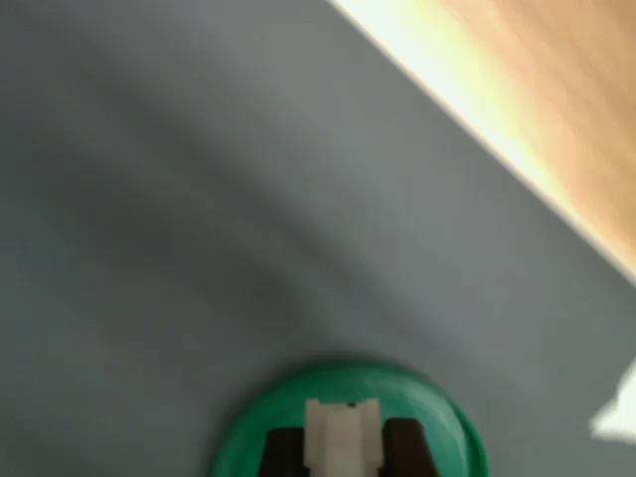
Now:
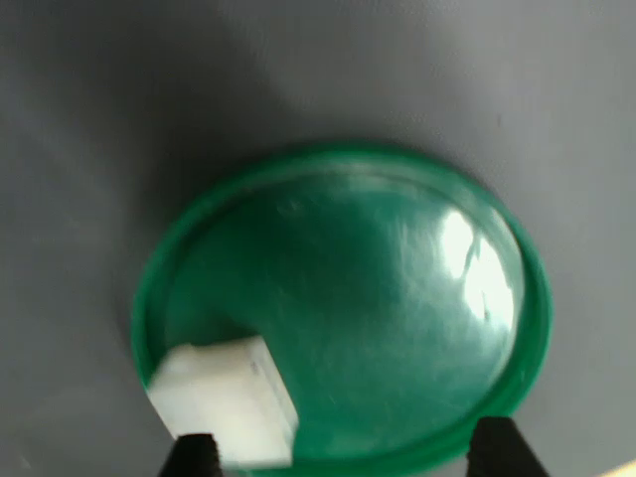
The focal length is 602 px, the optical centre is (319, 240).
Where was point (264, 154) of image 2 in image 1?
[263, 377]
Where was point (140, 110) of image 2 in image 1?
[184, 371]
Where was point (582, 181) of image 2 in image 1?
[465, 343]
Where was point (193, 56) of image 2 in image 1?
[209, 333]
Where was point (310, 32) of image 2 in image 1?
[273, 303]
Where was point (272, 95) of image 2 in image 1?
[259, 342]
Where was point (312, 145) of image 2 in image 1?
[290, 364]
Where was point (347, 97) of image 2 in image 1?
[304, 332]
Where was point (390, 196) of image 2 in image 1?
[346, 383]
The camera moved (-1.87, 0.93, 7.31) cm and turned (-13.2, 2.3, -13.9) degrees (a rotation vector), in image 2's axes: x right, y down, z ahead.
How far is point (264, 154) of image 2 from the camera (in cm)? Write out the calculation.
In image 1: (263, 377)
Lens distortion: small
With the camera's turn undone = (263, 377) rotated by (13.2, -2.3, 13.9) degrees = (226, 218)
Disparity in y = 218 - 154 = 64 px
Pixels from centre = 218 - 240 = -22 px
Depth = (focal length · move down - pixels from centre · move ahead) / disparity = (602 · 0.93 - (-22) · 7.31) / 64 = (559.86 - (-160.82)) / 64 = 720.68 / 64 = 11.3 cm
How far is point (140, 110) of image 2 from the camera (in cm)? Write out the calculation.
In image 1: (184, 371)
Lens distortion: small
With the camera's turn undone = (184, 371) rotated by (13.2, -2.3, 13.9) degrees = (150, 194)
Disparity in y = 194 - 110 = 84 px
Pixels from centre = 194 - 240 = -46 px
Depth = (focal length · move down - pixels from centre · move ahead) / disparity = (602 · 0.93 - (-46) · 7.31) / 84 = (559.86 - (-336.26)) / 84 = 896.12 / 84 = 10.7 cm
